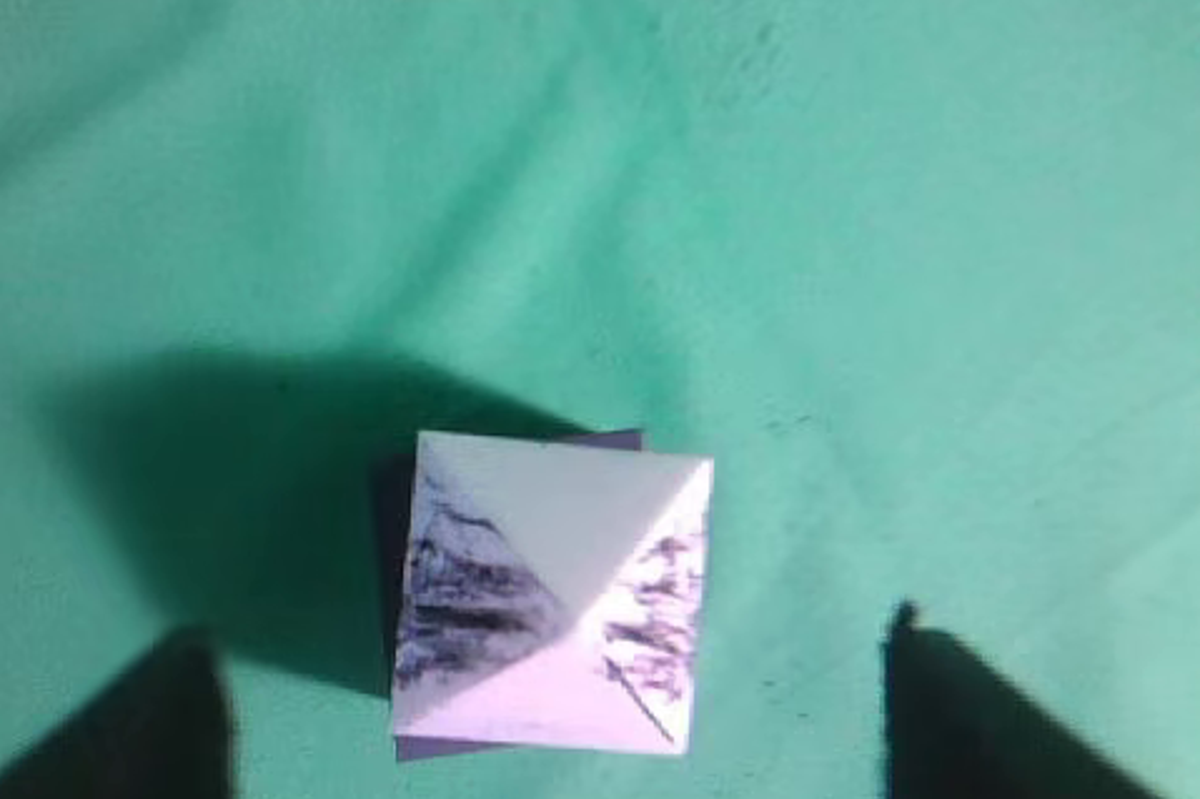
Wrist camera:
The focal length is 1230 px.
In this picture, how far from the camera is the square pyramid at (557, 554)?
9.4 in
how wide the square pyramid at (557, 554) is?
2.3 in
